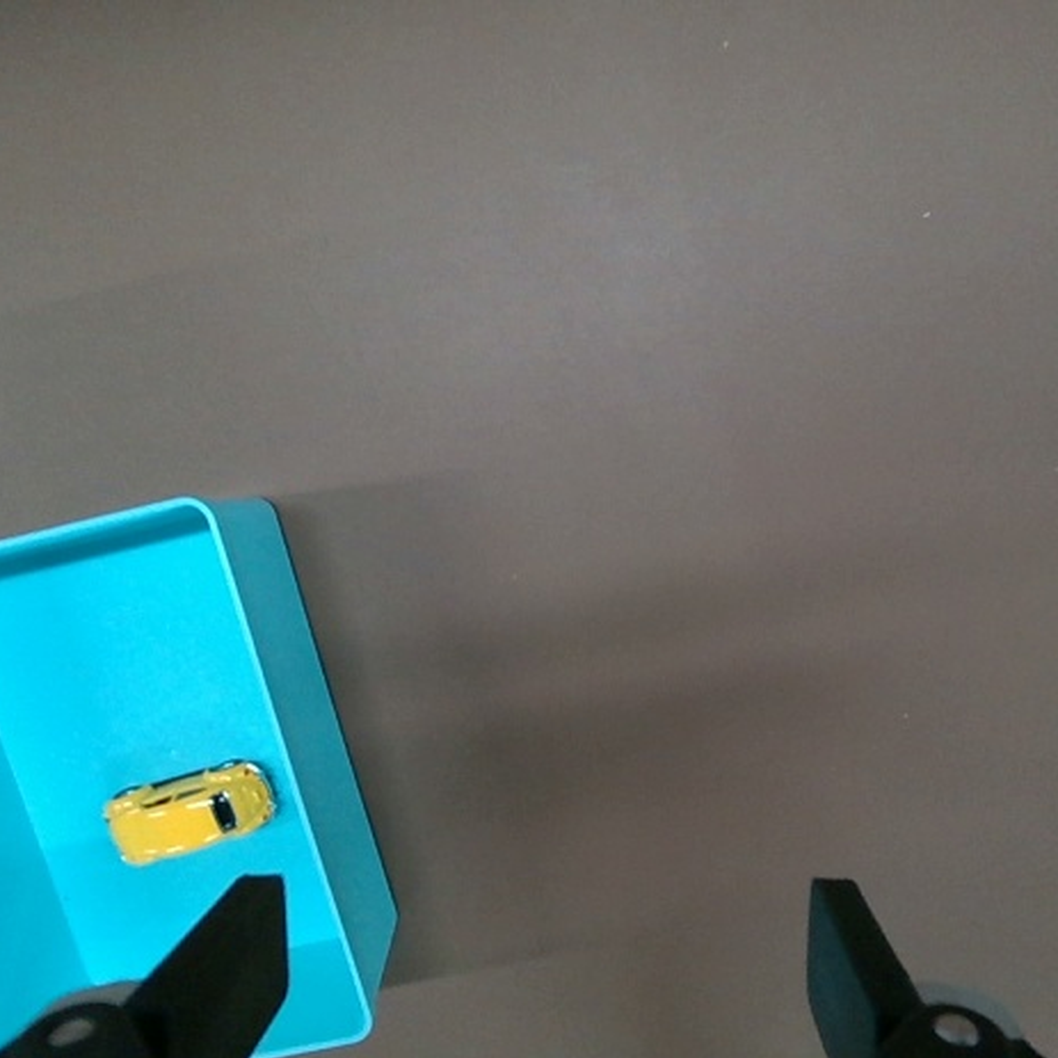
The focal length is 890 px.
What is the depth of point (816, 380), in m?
0.534
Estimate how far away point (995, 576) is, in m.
0.555
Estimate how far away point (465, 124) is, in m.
0.510
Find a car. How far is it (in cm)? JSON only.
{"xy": [190, 816], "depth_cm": 54.6}
